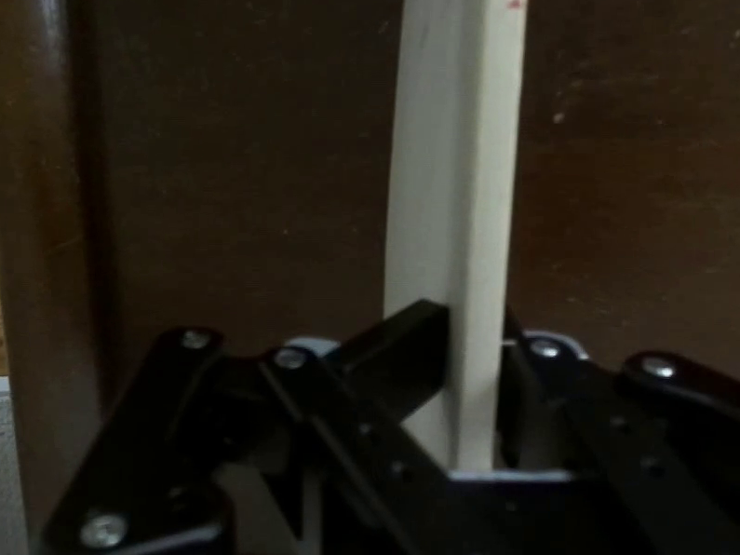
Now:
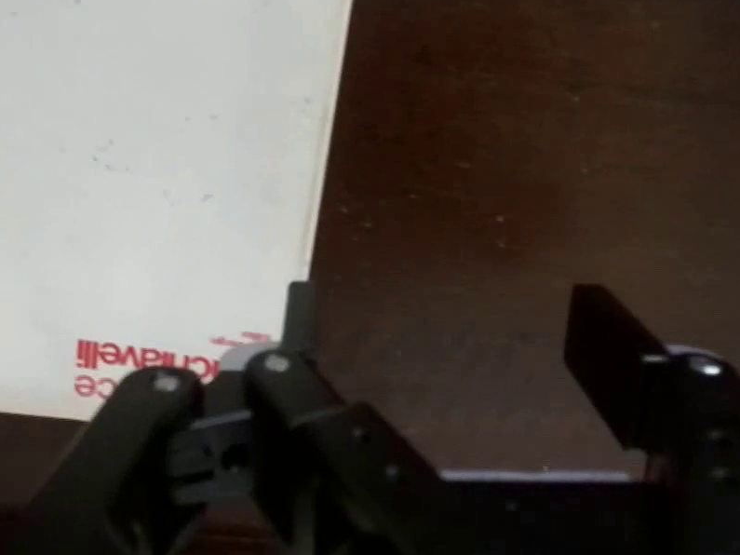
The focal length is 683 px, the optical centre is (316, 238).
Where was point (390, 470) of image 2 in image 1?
on the gripper
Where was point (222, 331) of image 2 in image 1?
hidden
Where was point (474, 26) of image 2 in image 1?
[710, 161]
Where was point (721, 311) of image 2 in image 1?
out of view
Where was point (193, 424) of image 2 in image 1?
on the gripper
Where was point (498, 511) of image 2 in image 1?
on the gripper
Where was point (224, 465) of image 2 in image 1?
on the gripper
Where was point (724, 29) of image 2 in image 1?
out of view
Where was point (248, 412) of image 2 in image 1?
on the gripper
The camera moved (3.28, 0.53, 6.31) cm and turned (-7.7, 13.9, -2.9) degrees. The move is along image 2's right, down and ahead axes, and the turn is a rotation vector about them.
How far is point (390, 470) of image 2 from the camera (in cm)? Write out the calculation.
Same point in image 1: it moves with the camera, so can't triangulate
Estimated depth ~ 8.8 cm
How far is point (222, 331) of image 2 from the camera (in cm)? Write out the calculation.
Same point in image 1: hidden, so can't triangulate
Estimated depth ~ 21.2 cm
